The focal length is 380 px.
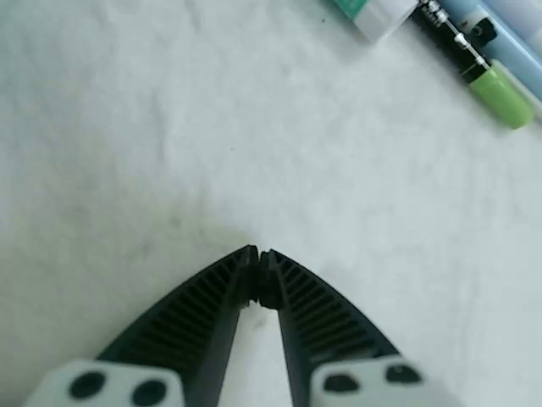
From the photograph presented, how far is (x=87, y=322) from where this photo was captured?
0.127m

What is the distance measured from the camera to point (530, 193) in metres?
0.150

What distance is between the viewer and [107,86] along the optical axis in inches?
5.25

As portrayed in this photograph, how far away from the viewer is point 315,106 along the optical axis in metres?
0.142

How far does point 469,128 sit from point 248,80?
8.7 centimetres

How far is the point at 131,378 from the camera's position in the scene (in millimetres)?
74

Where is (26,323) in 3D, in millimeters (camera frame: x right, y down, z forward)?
(-82, 39, 124)

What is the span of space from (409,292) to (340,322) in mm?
57

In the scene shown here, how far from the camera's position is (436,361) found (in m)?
0.141

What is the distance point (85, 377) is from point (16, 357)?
2.73 inches

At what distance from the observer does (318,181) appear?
0.140 meters

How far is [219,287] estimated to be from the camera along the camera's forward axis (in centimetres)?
11.1

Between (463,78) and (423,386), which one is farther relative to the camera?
(463,78)

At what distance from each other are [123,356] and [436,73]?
142 millimetres

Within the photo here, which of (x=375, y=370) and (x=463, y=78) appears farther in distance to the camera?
(x=463, y=78)

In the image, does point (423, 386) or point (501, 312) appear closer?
point (423, 386)

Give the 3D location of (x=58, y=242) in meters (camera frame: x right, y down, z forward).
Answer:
(-0.073, 0.013, 0.128)

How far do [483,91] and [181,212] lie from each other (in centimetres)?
12.4

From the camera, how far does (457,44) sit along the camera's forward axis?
14.8 cm

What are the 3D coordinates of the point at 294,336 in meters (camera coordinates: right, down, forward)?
(0.004, 0.032, 0.092)

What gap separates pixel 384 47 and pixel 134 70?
0.093 m
